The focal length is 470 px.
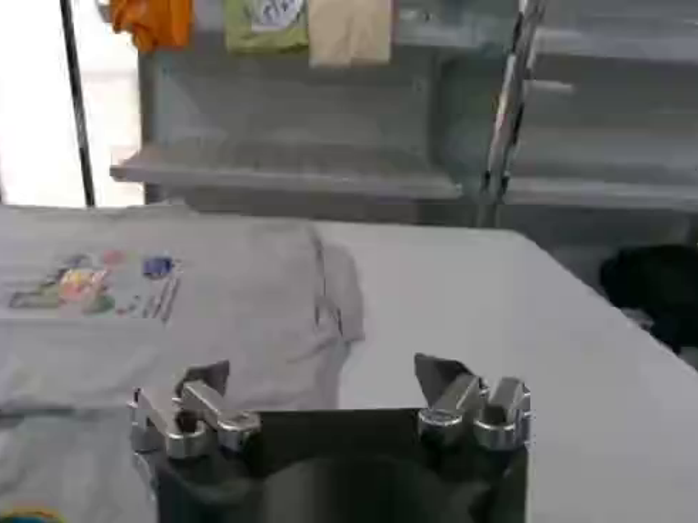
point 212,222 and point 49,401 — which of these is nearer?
point 49,401

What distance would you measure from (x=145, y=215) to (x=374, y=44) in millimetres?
716

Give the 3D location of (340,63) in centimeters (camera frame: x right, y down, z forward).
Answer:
(-2.2, -46.0, 110.3)

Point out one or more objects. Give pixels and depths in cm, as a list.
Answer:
- shirt (67, 307): 41.0 cm

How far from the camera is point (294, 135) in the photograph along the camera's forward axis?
1.531m

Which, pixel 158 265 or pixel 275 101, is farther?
pixel 275 101

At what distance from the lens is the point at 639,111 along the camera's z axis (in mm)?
1608

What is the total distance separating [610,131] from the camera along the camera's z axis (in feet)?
5.331

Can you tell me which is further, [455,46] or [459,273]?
[455,46]

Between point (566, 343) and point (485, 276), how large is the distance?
145mm

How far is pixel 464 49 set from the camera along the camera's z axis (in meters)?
1.151

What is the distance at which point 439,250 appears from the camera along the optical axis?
629 mm

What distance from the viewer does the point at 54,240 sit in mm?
541

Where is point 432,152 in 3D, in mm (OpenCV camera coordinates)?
(266, -349, 1546)

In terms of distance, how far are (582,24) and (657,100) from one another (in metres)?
0.357

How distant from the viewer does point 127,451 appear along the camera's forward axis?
0.875 ft

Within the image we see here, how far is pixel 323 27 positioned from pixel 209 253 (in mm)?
743

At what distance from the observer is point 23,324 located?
37.8 centimetres
